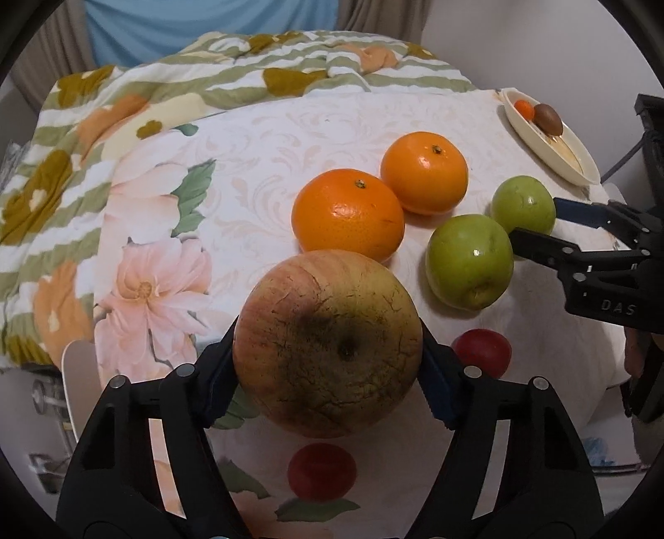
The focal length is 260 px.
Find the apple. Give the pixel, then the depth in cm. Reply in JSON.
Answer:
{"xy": [328, 344], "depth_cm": 6.8}

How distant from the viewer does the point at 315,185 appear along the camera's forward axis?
121mm

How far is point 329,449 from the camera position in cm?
8.9

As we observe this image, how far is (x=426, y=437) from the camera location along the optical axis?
10.5 centimetres

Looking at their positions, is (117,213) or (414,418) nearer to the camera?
(414,418)

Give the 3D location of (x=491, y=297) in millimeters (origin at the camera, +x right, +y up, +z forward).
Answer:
(85, -24, 116)

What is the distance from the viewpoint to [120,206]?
0.498 feet

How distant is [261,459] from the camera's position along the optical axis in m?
0.10

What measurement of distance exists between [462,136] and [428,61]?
0.86 meters

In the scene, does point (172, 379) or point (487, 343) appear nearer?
point (172, 379)

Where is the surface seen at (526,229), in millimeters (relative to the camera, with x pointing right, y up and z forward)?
(129, 16, 133)

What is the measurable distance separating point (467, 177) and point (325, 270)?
0.407 feet

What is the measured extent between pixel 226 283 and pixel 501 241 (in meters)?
0.15

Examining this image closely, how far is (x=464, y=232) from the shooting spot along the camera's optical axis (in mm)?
113

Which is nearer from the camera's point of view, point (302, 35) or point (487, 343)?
point (487, 343)

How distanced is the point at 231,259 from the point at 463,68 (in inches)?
51.29

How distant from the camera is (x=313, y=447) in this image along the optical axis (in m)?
0.09

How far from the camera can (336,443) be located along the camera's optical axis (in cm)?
10.3
